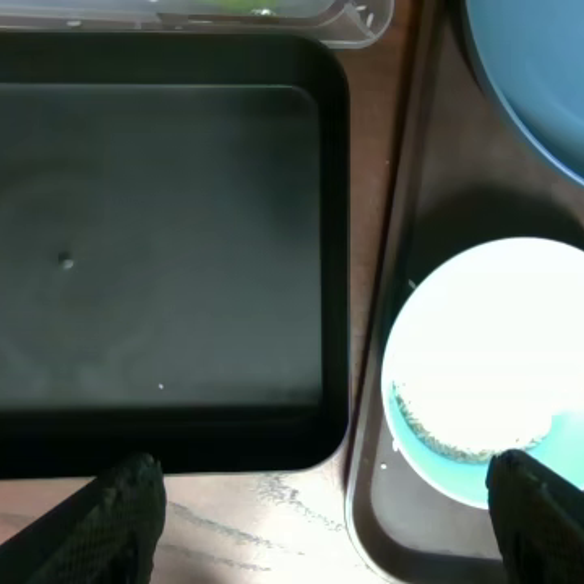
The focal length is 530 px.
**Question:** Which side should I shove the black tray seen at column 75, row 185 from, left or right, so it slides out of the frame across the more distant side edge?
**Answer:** Left

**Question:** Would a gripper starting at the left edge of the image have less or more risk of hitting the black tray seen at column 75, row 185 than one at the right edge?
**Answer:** More

